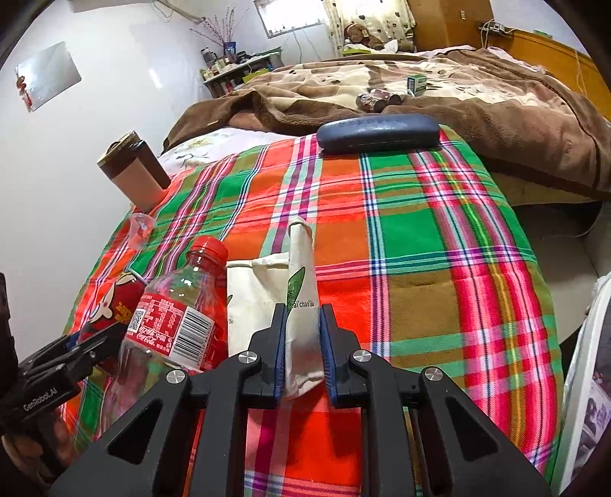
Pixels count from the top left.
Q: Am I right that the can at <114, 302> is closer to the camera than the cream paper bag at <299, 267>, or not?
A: No.
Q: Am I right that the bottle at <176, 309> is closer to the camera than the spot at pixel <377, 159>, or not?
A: Yes.
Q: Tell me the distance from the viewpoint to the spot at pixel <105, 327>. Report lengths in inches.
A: 4.8 inches.
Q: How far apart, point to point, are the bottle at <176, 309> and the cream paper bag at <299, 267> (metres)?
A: 0.071 metres.
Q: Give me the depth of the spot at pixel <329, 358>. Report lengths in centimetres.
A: 8.0 centimetres.
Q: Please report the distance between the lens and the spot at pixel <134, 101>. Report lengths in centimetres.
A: 103.3 centimetres.
